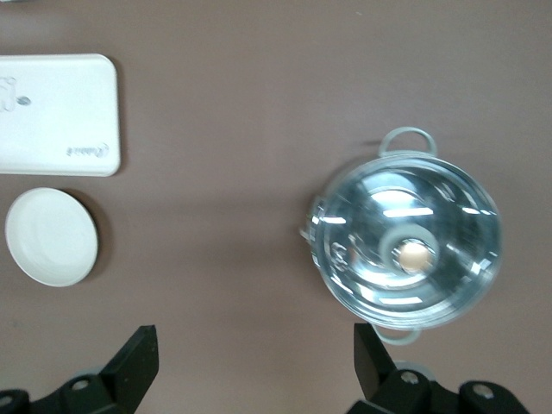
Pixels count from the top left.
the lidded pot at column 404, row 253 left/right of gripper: right
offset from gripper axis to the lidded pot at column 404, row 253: right 6.9 inches, then down 1.1 inches
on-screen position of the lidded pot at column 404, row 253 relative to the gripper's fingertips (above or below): above
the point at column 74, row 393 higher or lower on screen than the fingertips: lower
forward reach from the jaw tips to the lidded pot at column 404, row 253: 10.1 inches
